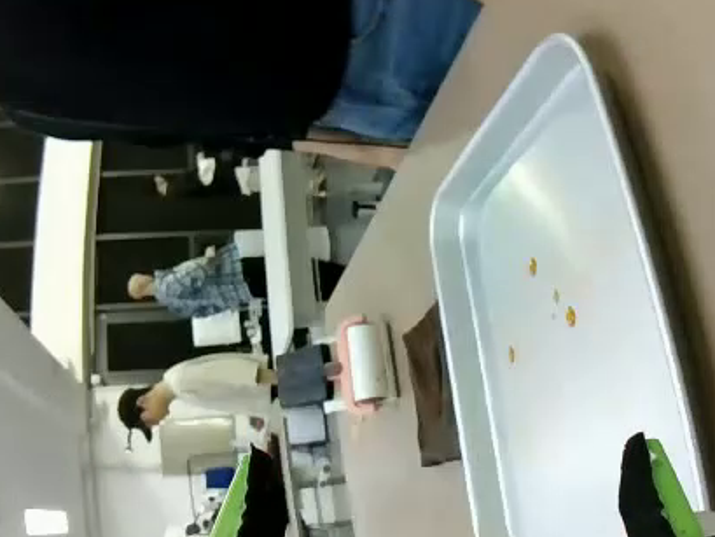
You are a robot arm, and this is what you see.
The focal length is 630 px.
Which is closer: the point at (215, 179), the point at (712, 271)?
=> point at (712, 271)
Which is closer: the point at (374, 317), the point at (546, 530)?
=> point at (546, 530)
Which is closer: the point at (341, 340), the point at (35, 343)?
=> point at (341, 340)
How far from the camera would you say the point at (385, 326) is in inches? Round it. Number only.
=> 35
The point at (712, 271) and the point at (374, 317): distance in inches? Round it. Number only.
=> 27
